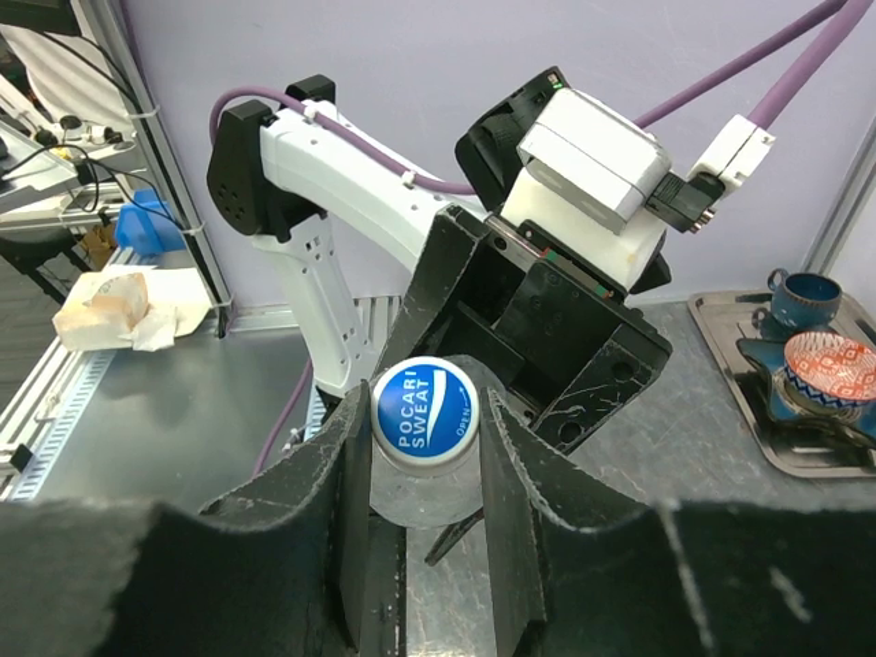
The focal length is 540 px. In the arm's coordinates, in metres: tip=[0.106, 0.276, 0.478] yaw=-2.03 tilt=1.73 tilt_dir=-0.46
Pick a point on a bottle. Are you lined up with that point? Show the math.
Bottle: pixel (424, 397)
Spot straight below the gripper: (428, 404)
Gap right in the image ≈ -0.001 m
Gap up in the image ≈ -0.007 m
Image right, in the arm's axes = (cos(yaw), sin(yaw)) = (cos(-2.03), sin(-2.03)) = (-0.443, -0.896)
Image up, in the arm's axes = (-sin(yaw), cos(yaw)) = (0.896, -0.443)
Move = gap right * image right + gap up * image up = -0.001 * (-0.443, -0.896) + (-0.007) * (0.896, -0.443) = (-0.006, 0.004) m
Target = tip + move = (0.106, 0.276) + (-0.006, 0.004) = (0.100, 0.280) m
Distance to move = sqrt((-0.006)^2 + 0.004^2) = 0.007 m
Lined up (within 0.02 m)? 0.007 < 0.02, so yes
